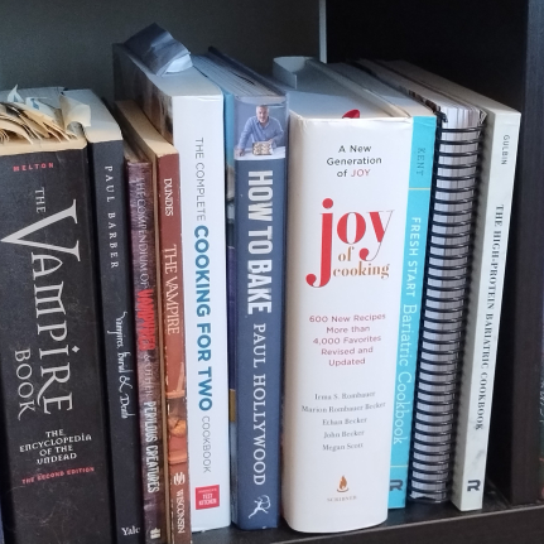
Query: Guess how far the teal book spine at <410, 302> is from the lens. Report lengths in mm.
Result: 788
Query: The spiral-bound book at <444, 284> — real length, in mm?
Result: 229
